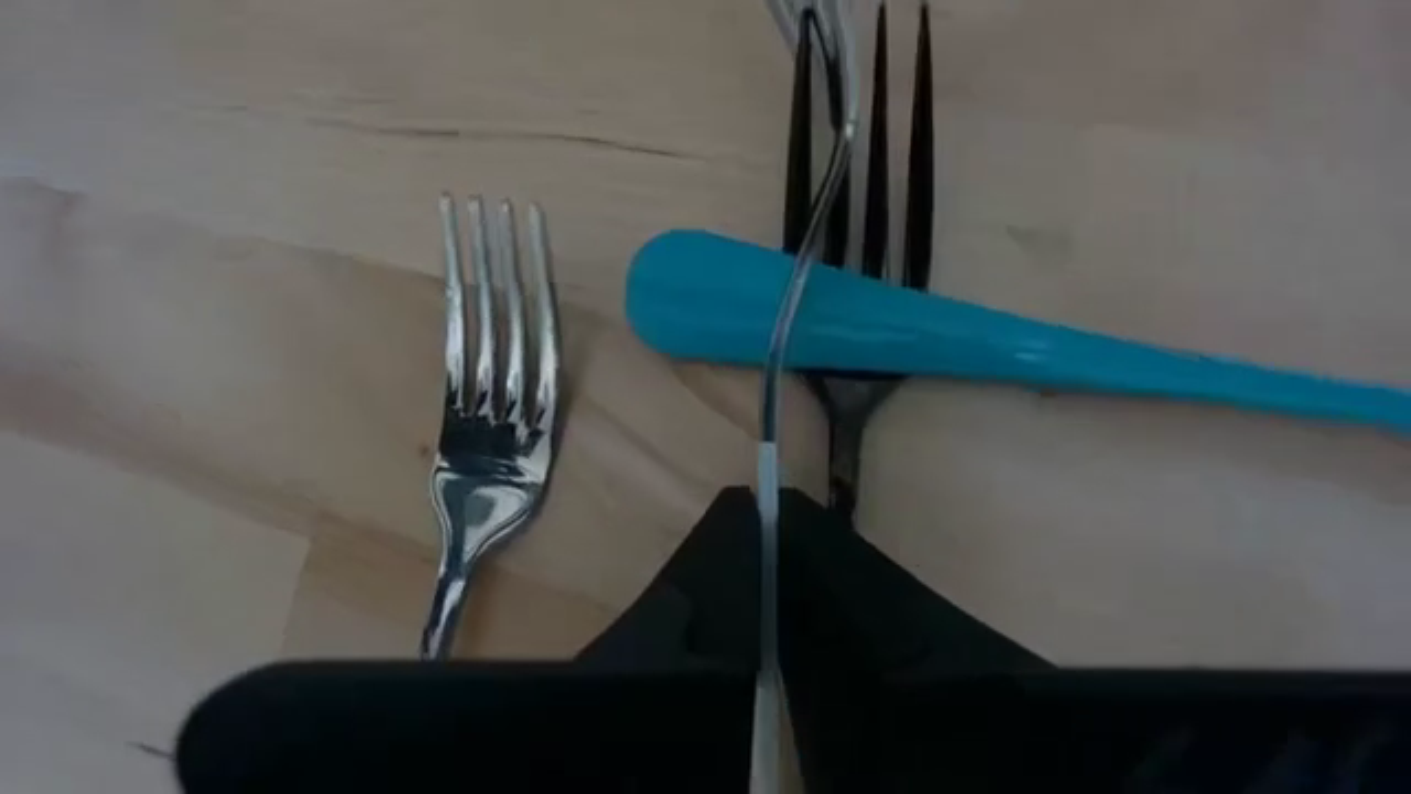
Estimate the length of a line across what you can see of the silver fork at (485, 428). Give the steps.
Real span ≈ 1.9 cm
Edges: (442, 427), (555, 432)
Span in the image = √((555 − 442)² + (432 − 427)²) = 113 px
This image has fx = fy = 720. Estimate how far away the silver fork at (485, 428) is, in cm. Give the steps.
Distance = focal length × real span ÷ span in the image = 720 × 1.9 ÷ 113 = 12.1 cm
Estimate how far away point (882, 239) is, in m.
0.109
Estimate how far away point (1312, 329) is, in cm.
9.7
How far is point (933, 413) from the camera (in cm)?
10.6
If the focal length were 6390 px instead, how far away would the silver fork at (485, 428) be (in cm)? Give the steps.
Distance = focal length × real span ÷ span in the image = 6390 × 1.9 ÷ 113 = 107.4 cm
